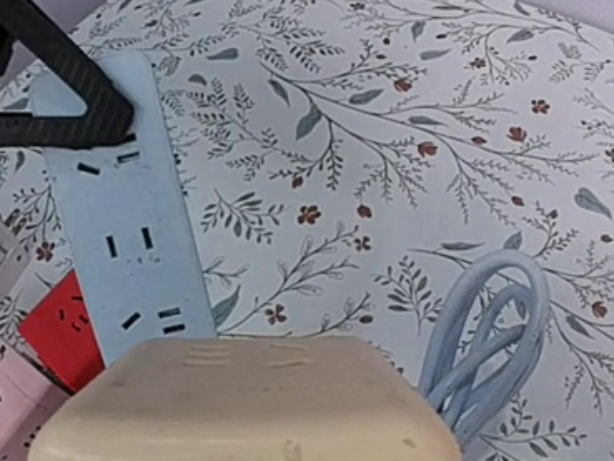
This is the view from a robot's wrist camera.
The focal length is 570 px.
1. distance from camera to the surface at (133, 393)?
Approx. 2.9 inches.
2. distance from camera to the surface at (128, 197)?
Approx. 7.3 inches.
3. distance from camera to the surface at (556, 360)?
Approx. 12.6 inches.
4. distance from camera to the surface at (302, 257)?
Approx. 15.1 inches.
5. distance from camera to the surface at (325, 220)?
Approx. 15.7 inches.
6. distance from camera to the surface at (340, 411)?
Approx. 2.7 inches.
